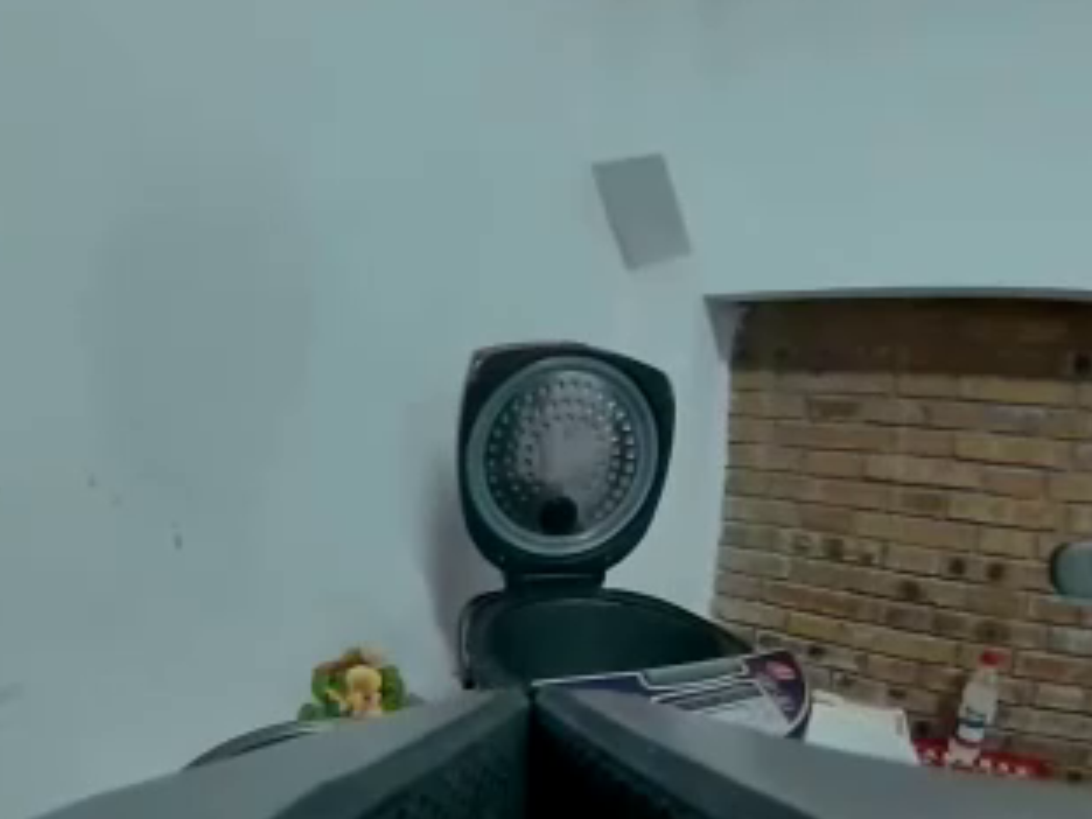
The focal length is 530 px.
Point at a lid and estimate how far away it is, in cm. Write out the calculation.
Position in the image: (561, 432)
Opposite edges: (565, 344), (565, 575)
Size in pixels = 575 - 344 = 231 px
Real size ≈ 26.9 cm
Depth = focal length × real size / size in pixels = 530 × 26.9 / 231 = 61.7 cm
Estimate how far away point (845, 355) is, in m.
0.992
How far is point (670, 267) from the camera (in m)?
1.013
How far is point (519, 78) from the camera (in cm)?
75.4
